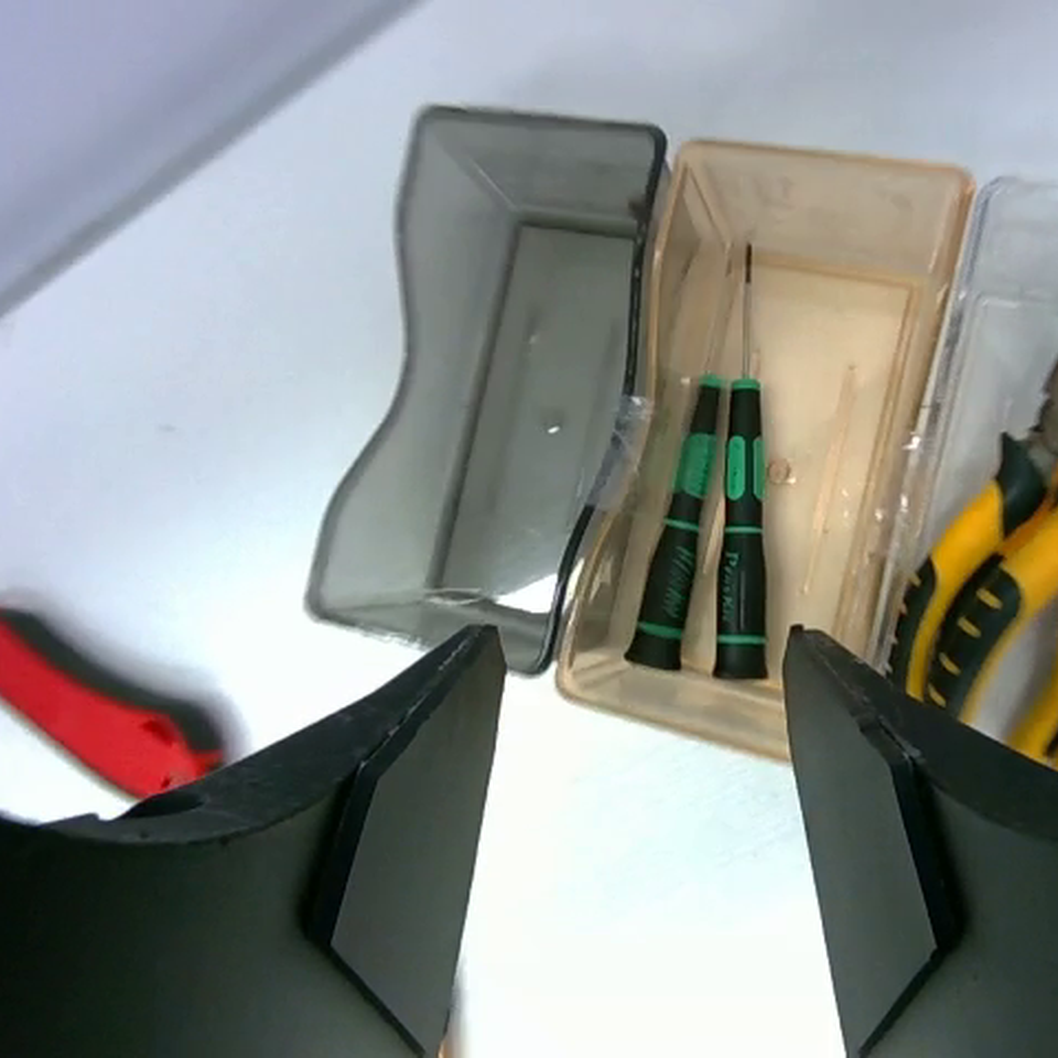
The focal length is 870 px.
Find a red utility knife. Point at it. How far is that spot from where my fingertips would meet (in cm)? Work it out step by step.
Where the fingertips would meet: at (638, 647), depth ≈ 14.9 cm
Red utility knife: at (87, 697), depth ≈ 32.9 cm
Ahead = object depth − fingertip depth = 32.9 − 14.9 = 18.0 cm
Right of the fingertips ≈ -21.1 cm
Down from the fingertips ≈ 4.5 cm
Straight-line distance = √(ahead² + right² + down²) = √(18.0² + (-21.1)² + 4.5²) = 28.1 cm
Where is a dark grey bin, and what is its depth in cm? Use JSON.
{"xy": [415, 439], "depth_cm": 29.0}
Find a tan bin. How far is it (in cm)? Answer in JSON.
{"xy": [823, 168], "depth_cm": 23.4}
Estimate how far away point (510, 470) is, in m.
0.32
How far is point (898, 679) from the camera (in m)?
0.25
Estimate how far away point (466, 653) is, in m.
0.13
